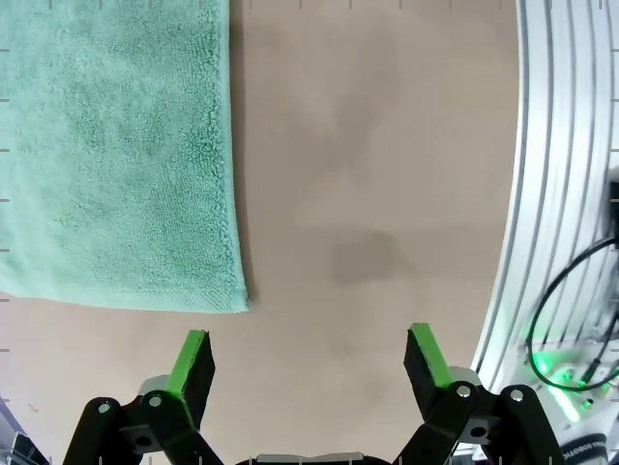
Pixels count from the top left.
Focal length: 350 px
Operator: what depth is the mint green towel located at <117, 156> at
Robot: 18.5 cm.
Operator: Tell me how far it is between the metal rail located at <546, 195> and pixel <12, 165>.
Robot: 48.4 cm.
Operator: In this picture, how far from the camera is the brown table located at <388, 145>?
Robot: 17.0 cm.
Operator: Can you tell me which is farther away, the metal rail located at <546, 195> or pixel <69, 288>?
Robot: The metal rail located at <546, 195>.
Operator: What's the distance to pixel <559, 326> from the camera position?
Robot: 35.9 cm.
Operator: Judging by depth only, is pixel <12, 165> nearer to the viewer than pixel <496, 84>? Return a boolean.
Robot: False
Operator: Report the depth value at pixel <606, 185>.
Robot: 28.6 cm.
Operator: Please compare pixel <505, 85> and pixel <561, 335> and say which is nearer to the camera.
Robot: Pixel <505, 85>.
